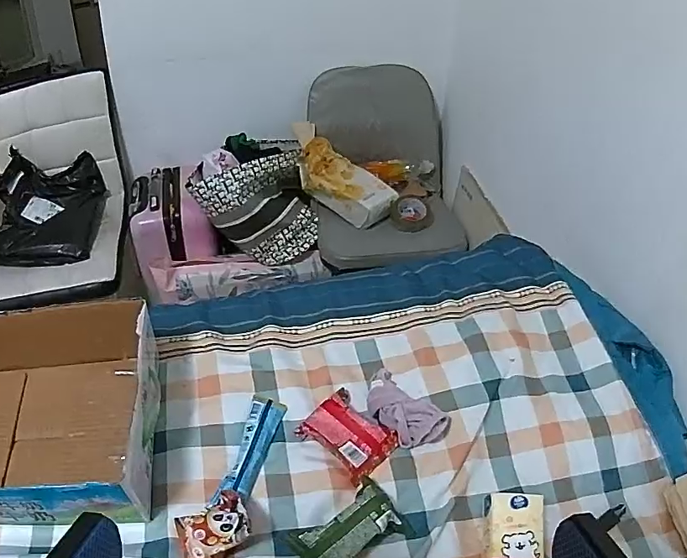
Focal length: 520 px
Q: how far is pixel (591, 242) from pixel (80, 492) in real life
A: around 34.3 in
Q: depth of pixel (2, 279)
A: around 47.8 in
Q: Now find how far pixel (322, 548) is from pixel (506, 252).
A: around 21.8 in
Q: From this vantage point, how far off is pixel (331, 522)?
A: around 18.9 in
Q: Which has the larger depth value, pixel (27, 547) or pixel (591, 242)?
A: pixel (591, 242)
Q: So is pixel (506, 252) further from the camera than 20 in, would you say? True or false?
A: true
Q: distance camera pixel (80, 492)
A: around 16.7 in
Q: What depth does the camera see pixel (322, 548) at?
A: around 18.3 in
